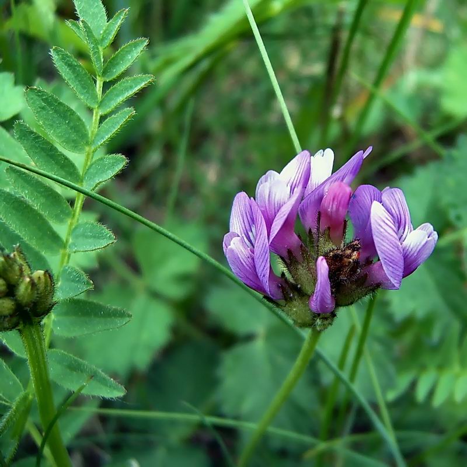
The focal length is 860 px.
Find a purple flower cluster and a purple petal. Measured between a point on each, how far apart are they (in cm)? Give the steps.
Purple flower cluster: at (323, 238), depth ≈ 10.8 cm
Purple petal: at (386, 243), depth ≈ 9.9 cm
Offset across the image ≈ 0.6 cm
Depth offset = 10.8 − 9.9 = 0.9 cm
Total distance = √(offset across the image² + depth offset²) = √(0.6² + 0.9²) = 1.1 cm
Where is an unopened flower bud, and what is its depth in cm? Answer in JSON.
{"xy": [43, 292], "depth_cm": 9.3}
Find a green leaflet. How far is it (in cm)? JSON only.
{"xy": [87, 317], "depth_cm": 10.8}
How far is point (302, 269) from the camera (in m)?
0.106
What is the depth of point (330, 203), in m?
0.106
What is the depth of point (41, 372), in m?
0.099
